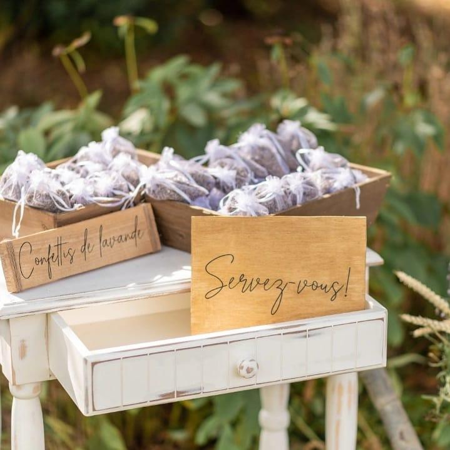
distance from camera to the wooden crate near column 318, row 207? Give it in m. Round it.
Answer: 1.7
